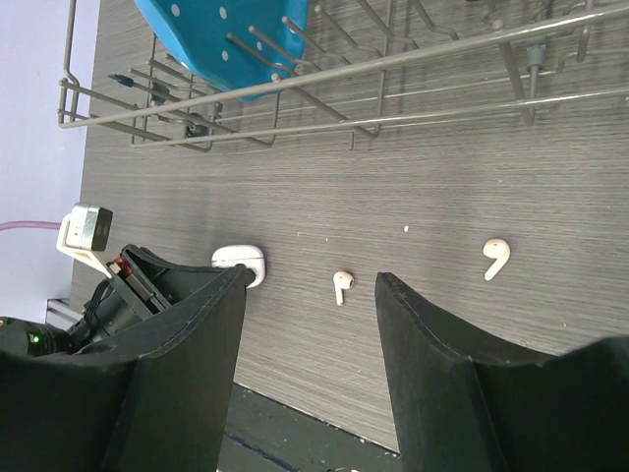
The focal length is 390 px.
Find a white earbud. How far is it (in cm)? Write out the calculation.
Pixel: (496, 250)
Edge pixels: (496, 239), (496, 274)
Apparent span = 274 - 239 = 35 px
Physical span ≈ 2.7 cm
Depth = focal length × physical span / apparent span = 390 × 2.7 / 35 = 30.1 cm
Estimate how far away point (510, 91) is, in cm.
28.7
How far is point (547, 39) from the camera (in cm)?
27.2
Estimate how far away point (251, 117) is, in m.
0.431
